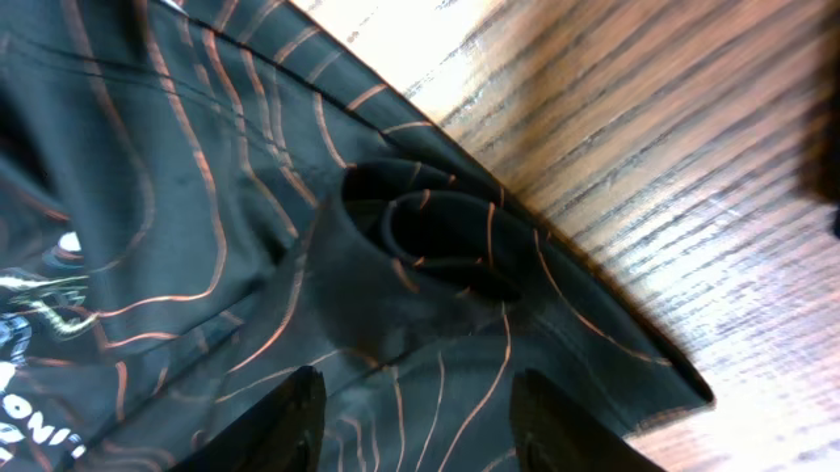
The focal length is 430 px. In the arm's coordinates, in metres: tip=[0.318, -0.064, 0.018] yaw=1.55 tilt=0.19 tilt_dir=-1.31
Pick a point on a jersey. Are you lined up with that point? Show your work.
Jersey: at (433, 243)
Where the gripper would land: (431, 325)
Offset right in the picture: about 0.001 m
Offset up in the picture: about 0.024 m
Picture right, in the arm's axes = (cos(yaw), sin(yaw)) = (cos(1.55), sin(1.55)) = (0.021, 1.000)
Picture up, in the arm's axes = (-sin(yaw), cos(yaw)) = (-1.000, 0.021)
Move = offset right * picture right + offset up * picture up = 0.001 * (0.021, 1.000) + 0.024 * (-1.000, 0.021) = (-0.024, 0.002) m
New position = tip + move = (0.318, -0.064) + (-0.024, 0.002) = (0.294, -0.062) m
Length of the move = sqrt((-0.024)^2 + 0.002^2) = 0.024 m
Lined up (within 0.02 m)? 0.024 >= 0.02, so no
